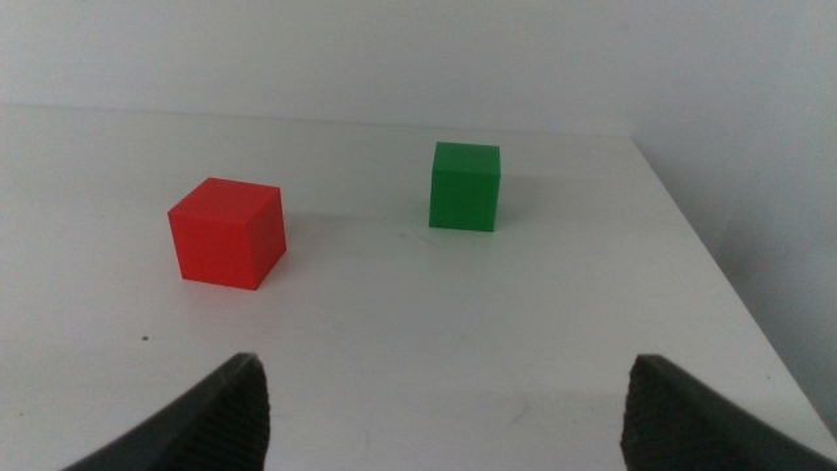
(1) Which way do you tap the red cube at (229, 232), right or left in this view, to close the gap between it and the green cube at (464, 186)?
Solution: Right
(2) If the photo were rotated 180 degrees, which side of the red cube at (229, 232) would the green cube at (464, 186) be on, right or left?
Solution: Left
